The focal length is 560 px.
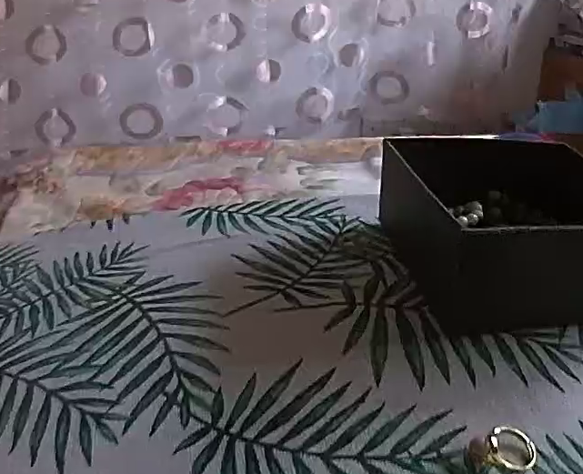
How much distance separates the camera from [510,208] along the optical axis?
0.333 m

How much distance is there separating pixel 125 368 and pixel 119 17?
189.3 centimetres

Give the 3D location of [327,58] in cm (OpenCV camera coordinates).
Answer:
(11.1, -67.0, 202.0)

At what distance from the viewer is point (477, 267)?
229 millimetres

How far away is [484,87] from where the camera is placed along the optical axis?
209.7 cm

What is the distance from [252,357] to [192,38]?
187.5cm

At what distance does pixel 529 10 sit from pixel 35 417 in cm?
229.9

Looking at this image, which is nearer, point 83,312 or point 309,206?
point 83,312

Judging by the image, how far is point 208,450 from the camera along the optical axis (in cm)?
19.5

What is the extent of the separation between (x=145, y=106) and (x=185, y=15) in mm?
359

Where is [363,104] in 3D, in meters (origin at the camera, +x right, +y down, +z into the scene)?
(0.257, -0.518, 2.114)

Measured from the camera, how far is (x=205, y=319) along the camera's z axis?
268mm

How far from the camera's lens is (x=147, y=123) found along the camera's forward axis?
2015mm

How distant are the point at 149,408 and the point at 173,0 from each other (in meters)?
1.904

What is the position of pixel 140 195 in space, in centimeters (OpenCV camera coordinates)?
(-32.0, -9.8, 116.3)

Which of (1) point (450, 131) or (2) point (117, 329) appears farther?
(1) point (450, 131)

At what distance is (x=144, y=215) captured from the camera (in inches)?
14.95

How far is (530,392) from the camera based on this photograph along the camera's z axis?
0.212 meters

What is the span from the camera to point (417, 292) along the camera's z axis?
0.283m

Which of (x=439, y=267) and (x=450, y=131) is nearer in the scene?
(x=439, y=267)

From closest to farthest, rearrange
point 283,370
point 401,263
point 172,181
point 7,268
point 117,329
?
1. point 283,370
2. point 117,329
3. point 401,263
4. point 7,268
5. point 172,181

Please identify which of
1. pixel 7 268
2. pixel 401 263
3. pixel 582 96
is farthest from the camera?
pixel 582 96

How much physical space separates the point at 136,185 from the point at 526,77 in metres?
1.646
